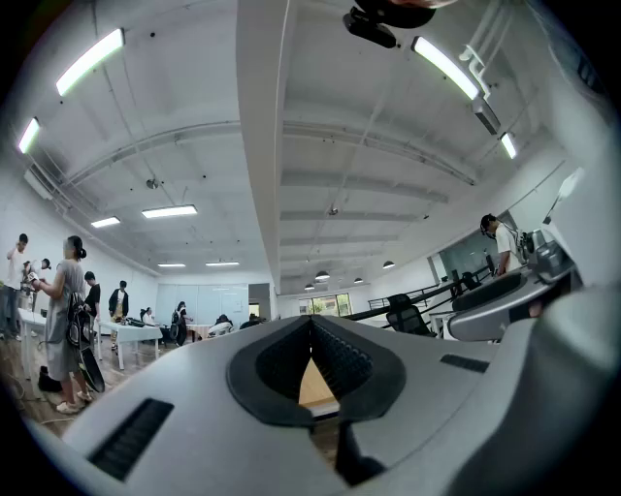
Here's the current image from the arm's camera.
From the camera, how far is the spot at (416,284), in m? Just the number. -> 6.246
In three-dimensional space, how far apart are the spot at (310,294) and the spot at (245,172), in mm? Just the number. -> 6884
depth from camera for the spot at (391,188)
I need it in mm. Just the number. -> 3432
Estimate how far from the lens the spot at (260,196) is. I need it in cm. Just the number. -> 129.9
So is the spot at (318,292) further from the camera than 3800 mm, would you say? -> yep
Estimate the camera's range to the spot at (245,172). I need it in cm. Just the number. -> 265.5
